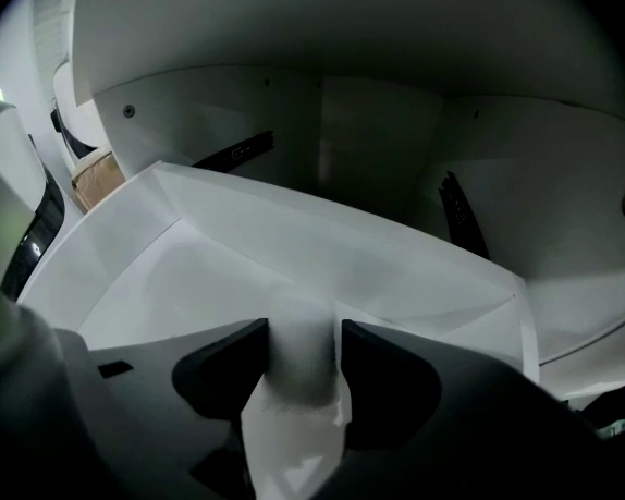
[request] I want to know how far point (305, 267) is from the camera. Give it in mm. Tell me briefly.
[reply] Estimated at 108 millimetres.
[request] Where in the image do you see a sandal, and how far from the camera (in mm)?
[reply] No sandal in view, so I can't say.
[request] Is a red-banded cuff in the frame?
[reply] no
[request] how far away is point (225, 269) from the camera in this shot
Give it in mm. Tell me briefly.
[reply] Around 142 millimetres.
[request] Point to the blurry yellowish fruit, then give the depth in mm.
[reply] I'd need a view that shows the blurry yellowish fruit, and this one doesn't.
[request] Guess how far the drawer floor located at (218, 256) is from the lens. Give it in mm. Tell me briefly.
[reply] Depth: 147 millimetres.
